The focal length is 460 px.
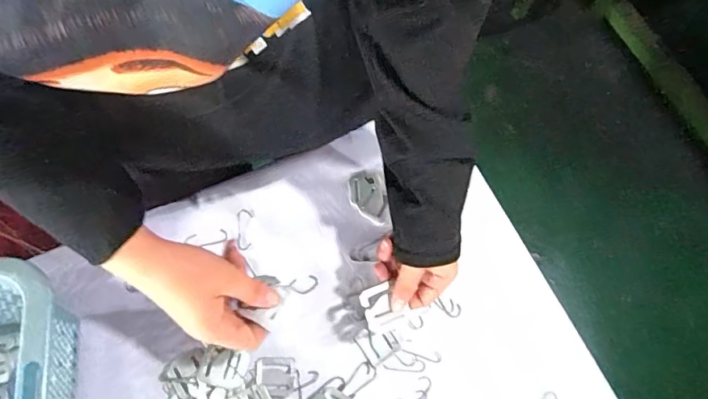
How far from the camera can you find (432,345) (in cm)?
46.1

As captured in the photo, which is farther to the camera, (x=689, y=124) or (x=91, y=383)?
(x=689, y=124)

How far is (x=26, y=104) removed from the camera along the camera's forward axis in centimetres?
30.4

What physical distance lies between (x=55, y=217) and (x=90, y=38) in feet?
0.59

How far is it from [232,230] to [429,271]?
22.3 centimetres

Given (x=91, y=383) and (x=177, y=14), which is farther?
(x=91, y=383)

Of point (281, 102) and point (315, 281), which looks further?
point (315, 281)

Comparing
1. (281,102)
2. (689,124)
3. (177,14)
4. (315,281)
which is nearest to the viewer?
(177,14)

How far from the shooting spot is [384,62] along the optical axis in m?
0.34

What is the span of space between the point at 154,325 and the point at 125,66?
33.6 cm

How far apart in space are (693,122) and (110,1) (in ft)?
5.05

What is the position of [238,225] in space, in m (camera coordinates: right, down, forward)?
(-0.124, 0.028, 0.504)

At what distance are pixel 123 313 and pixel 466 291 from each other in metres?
0.35

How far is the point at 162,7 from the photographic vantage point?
0.19 meters

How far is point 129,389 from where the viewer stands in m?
0.45

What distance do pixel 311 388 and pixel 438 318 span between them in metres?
0.14

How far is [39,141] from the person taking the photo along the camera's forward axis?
315mm

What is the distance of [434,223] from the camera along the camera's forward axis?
379mm

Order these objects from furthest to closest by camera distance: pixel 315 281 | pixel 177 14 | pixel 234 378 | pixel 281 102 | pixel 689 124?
pixel 689 124
pixel 315 281
pixel 234 378
pixel 281 102
pixel 177 14

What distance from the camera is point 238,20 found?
7.46 inches

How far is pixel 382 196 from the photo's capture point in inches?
19.95

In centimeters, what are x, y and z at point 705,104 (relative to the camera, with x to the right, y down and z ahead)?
(98.4, -26.5, 126.3)

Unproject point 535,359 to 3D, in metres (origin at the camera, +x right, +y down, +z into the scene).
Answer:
(0.180, 0.159, 0.455)
